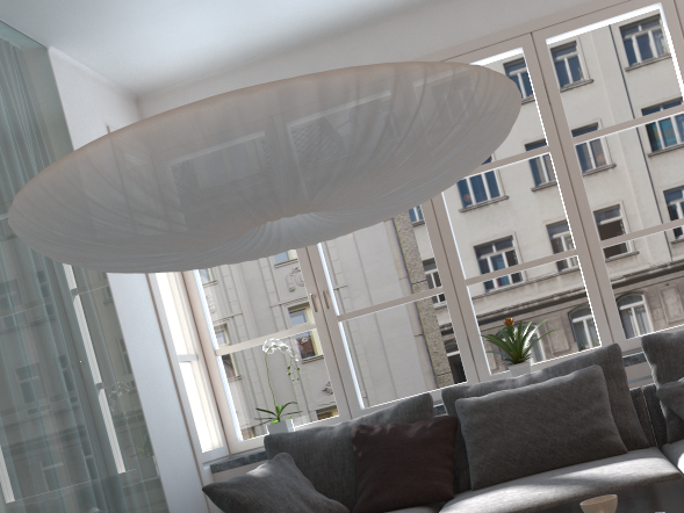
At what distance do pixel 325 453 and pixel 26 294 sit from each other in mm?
1513

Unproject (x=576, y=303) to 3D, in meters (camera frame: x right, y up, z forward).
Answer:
(13.40, -2.67, 58.42)

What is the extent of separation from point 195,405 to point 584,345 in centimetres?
2905

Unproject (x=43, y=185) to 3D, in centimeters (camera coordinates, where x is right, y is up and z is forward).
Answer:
(-70, 16, 249)

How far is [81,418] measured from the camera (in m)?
3.94

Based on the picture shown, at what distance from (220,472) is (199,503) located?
29 centimetres

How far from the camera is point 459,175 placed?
302 cm

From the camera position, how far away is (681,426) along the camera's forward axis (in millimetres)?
4203

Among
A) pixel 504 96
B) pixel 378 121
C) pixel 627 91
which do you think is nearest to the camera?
pixel 378 121

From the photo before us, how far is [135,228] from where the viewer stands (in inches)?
103

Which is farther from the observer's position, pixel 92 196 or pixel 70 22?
pixel 70 22

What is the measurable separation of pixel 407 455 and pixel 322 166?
217cm

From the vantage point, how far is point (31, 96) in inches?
174

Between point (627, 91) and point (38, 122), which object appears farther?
point (627, 91)

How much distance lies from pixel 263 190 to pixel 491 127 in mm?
667

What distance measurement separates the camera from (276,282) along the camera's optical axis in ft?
212

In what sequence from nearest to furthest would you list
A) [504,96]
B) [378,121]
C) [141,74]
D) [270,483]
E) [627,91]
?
1. [378,121]
2. [504,96]
3. [270,483]
4. [141,74]
5. [627,91]

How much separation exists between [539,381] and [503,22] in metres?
1.88

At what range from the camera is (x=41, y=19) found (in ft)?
14.6

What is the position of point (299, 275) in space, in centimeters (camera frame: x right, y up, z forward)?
(-265, -122, 6418)

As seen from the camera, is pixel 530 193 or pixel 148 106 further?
pixel 530 193

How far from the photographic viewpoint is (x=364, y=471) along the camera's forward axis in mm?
4412

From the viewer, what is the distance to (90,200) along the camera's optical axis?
2.49 metres
